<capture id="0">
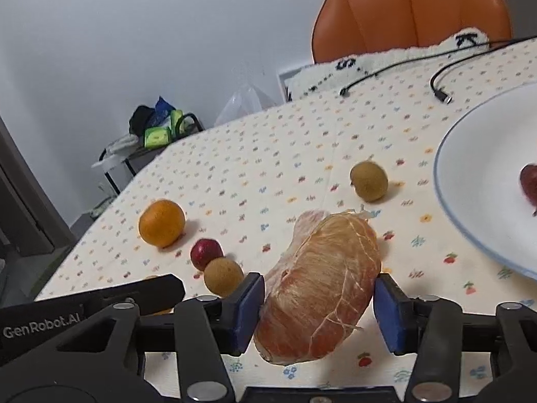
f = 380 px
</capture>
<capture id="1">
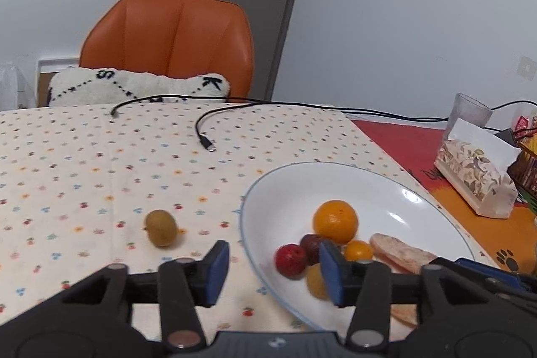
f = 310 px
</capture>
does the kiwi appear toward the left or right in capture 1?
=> Left.
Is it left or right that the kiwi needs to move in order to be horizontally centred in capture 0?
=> Left.
